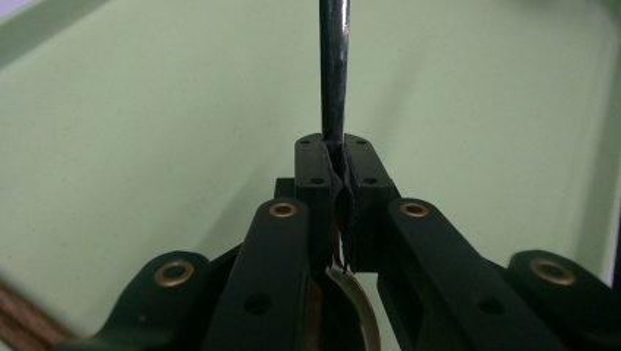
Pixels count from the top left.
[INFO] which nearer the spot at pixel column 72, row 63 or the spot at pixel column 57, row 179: the spot at pixel column 57, row 179
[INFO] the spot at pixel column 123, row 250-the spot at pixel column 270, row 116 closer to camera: the spot at pixel column 123, row 250
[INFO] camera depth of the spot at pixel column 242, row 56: 162 mm
